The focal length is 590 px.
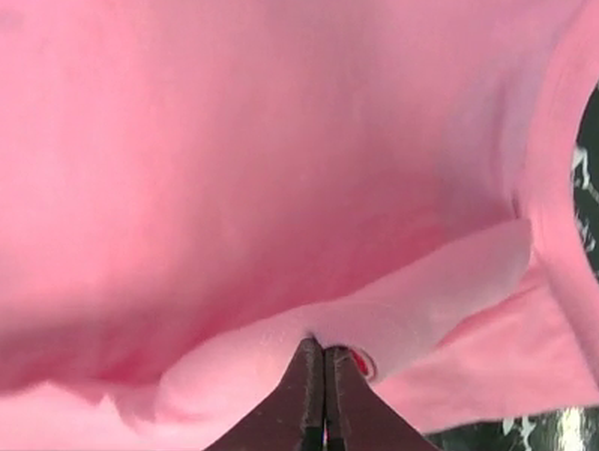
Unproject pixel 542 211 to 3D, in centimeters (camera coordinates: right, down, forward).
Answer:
(11.5, -0.7, 27.4)

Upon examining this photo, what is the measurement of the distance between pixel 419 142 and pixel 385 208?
0.034m

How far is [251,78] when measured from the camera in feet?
0.845

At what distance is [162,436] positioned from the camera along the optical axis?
0.969ft

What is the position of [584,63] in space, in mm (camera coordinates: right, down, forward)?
(124, -70, 255)

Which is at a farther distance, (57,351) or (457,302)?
(57,351)

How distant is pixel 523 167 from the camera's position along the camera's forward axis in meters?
0.268

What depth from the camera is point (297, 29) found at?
25.0 cm

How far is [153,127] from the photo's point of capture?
10.43 inches

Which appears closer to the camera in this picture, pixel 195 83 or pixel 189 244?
pixel 195 83

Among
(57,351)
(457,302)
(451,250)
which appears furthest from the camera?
(57,351)

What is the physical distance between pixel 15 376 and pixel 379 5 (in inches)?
10.10

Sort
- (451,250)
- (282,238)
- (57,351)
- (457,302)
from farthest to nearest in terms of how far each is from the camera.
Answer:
(57,351), (282,238), (451,250), (457,302)

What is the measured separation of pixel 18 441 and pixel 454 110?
28.6 cm

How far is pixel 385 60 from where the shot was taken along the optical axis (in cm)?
25.3

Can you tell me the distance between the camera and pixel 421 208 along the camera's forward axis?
0.275m

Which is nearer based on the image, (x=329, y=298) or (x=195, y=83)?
(x=195, y=83)

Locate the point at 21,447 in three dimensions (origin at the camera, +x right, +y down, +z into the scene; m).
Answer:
(-0.154, 0.122, 0.321)

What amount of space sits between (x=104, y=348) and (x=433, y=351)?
16.9 cm

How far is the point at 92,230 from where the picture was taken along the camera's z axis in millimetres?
283

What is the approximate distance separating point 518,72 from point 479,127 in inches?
1.08

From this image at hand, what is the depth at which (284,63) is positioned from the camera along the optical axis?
0.836 feet

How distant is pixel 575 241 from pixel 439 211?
72 millimetres
